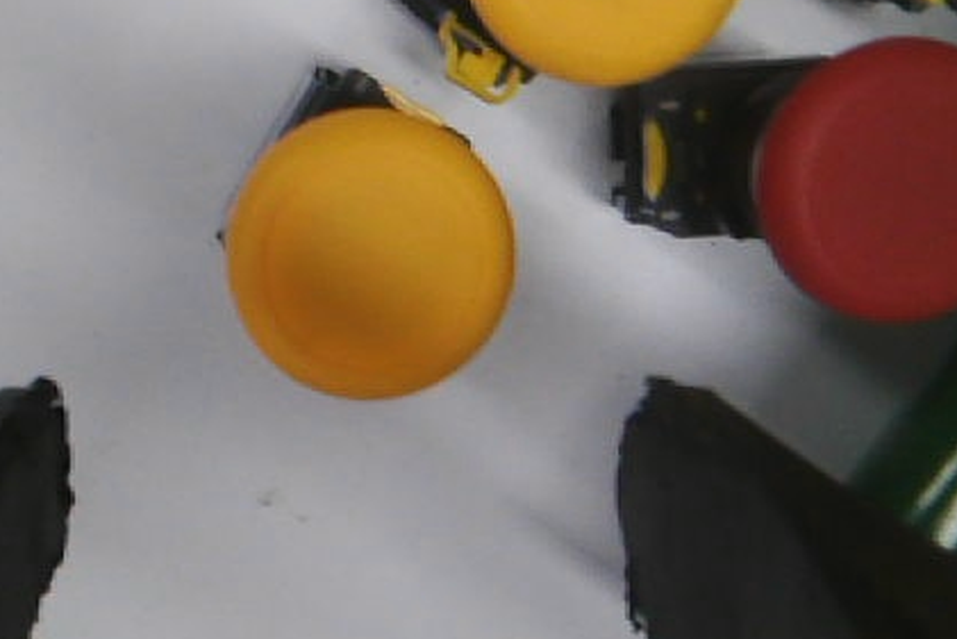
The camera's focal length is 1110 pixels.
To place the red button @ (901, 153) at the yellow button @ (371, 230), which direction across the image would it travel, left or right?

left

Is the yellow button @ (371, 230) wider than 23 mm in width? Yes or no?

yes

